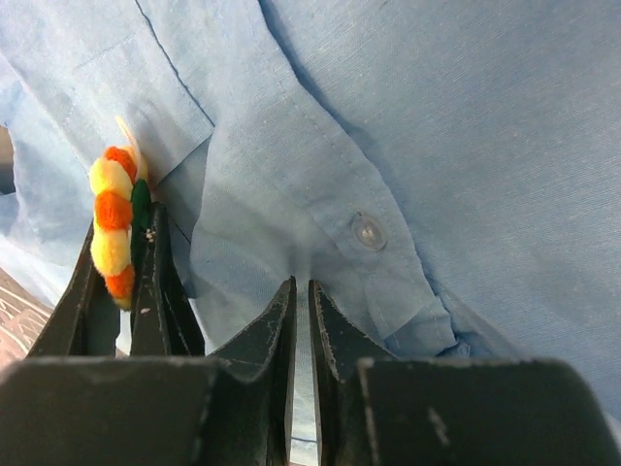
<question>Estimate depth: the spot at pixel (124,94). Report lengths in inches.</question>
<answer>6.1 inches</answer>
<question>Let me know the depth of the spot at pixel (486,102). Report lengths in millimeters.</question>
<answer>78 millimeters</answer>
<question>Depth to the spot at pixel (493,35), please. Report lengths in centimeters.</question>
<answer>7.1 centimeters</answer>
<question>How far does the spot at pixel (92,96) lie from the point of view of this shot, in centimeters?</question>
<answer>16.9 centimeters</answer>
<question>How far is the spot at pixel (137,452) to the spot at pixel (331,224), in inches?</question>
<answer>3.6 inches</answer>
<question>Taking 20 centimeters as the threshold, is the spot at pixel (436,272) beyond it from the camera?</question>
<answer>no</answer>
